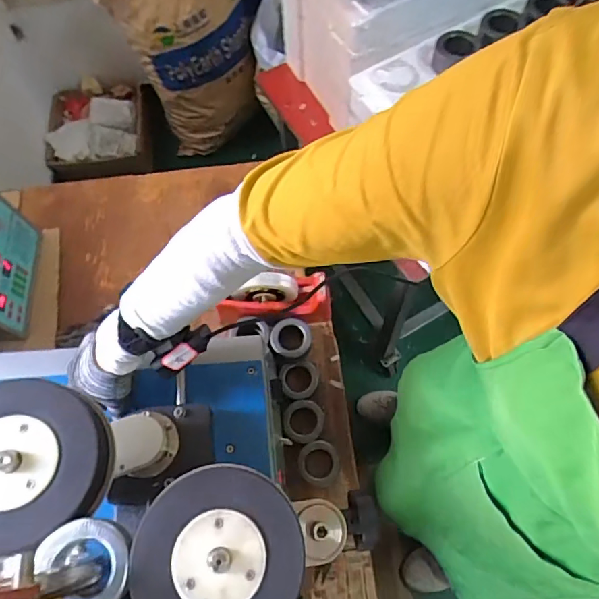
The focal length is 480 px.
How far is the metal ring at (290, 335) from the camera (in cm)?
81.3
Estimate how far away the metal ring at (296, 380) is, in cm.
81.5
